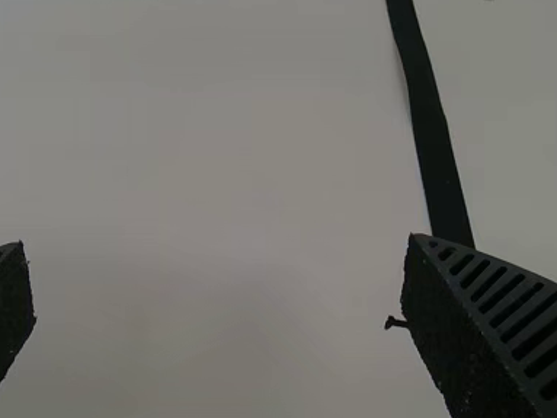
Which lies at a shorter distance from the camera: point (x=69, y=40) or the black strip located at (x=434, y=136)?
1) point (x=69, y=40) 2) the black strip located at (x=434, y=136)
2)
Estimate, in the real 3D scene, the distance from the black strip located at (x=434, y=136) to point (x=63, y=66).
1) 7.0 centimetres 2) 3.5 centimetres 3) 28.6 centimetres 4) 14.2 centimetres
3)
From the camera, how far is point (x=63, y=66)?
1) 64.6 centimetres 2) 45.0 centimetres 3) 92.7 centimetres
2)
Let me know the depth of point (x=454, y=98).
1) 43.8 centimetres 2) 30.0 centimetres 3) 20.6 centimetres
1)
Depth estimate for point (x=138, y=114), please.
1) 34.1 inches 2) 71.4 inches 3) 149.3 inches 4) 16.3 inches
4)
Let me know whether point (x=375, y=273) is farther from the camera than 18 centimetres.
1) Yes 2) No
1)
